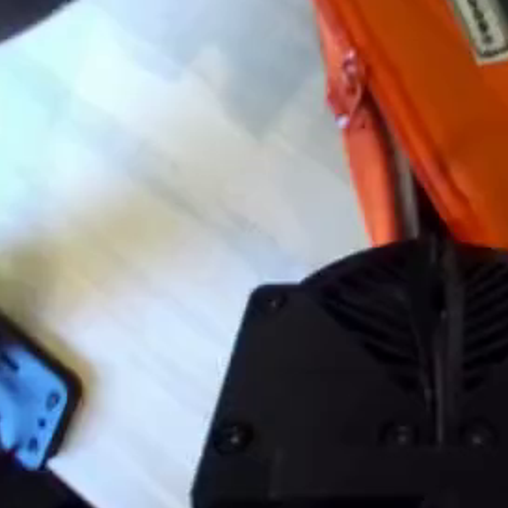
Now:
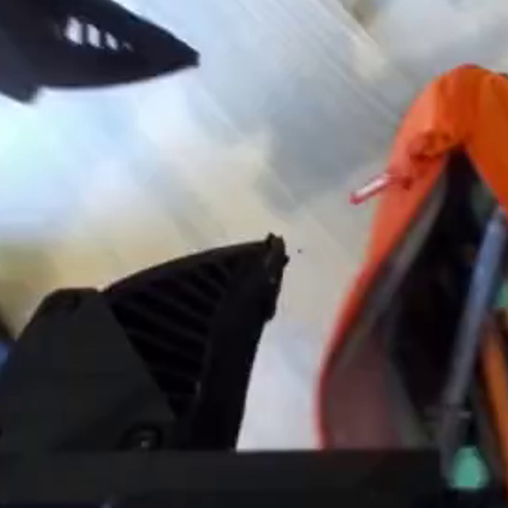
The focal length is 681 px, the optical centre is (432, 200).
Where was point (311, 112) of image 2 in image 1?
[232, 9]
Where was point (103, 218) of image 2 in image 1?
[71, 195]
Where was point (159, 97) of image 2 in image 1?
[76, 47]
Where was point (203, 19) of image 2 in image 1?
out of view
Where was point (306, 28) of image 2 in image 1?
out of view
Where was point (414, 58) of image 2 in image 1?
out of view
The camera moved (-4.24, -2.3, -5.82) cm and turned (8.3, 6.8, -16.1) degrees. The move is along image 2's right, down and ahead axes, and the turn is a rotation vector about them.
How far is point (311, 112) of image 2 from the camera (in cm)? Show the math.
In image 1: (232, 9)
Lens distortion: small
With the camera's turn undone = (232, 9) rotated by (-8.3, -6.8, 16.1) degrees = (199, 47)
Disparity in x = 199 − 311 = -112 px
Pixels from centre = 199 − 432 = -233 px
Depth = (focal length × move right − pixels from centre × move ahead) / disparity = (681 × (-4.24) − (-233) × (-5.82)) / (-112) = (-2887.44 − 1356.06) / (-112) = -4243.5 / (-112) = 37.9 cm
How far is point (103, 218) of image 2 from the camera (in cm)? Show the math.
In image 1: (71, 195)
Lens distortion: small
With the camera's turn undone = (71, 195) rotated by (-8.3, -6.8, 16.1) degrees = (-35, 177)
Disparity in x = -35 − 103 = -138 px
Pixels from centre = -35 − 432 = -467 px
Depth = (focal length × move right − pixels from centre × move ahead) / disparity = (681 × (-4.24) − (-467) × (-5.82)) / (-138) = (-2887.44 − 2717.94) / (-138) = -5605.38 / (-138) = 40.6 cm
